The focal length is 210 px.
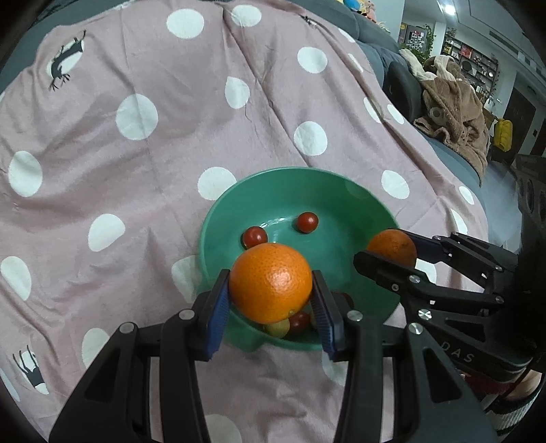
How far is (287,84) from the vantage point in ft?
1.115

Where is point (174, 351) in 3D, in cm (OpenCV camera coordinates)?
(-3.3, 4.2, 5.4)

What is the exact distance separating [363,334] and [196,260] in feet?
0.646

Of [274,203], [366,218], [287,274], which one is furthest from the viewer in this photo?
[274,203]

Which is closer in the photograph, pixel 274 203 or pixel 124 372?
pixel 124 372

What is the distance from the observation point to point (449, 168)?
0.518 meters

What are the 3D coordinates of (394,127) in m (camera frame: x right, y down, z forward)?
(0.268, -0.210, 0.371)

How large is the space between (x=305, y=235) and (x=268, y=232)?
0.050 m

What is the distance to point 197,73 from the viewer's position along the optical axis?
25.6 cm

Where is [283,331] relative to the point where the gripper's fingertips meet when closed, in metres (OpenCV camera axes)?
(0.009, 0.060, 0.036)

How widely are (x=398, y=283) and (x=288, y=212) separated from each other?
19.2 cm

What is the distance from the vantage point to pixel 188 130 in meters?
0.300

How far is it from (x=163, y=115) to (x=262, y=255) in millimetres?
283

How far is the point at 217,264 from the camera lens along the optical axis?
0.643 ft

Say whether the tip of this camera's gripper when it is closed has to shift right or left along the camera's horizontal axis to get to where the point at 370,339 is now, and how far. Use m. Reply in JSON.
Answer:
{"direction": "right", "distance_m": 0.034}

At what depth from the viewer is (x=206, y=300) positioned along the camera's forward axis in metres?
0.085

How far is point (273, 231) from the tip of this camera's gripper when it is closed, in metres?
0.142

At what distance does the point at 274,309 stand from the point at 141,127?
0.297m

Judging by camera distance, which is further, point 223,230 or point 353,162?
point 353,162

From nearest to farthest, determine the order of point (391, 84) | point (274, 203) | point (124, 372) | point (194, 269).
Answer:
point (124, 372)
point (194, 269)
point (274, 203)
point (391, 84)

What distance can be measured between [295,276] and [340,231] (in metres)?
0.195

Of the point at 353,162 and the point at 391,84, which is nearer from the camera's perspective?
the point at 353,162

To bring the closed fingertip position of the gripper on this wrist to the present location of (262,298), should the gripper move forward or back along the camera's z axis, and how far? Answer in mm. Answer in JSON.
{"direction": "back", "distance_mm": 41}

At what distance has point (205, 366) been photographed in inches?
6.40

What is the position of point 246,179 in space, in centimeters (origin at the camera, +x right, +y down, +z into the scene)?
(-2.9, -4.9, 22.6)

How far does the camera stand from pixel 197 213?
29.5 cm

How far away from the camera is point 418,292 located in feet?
0.280
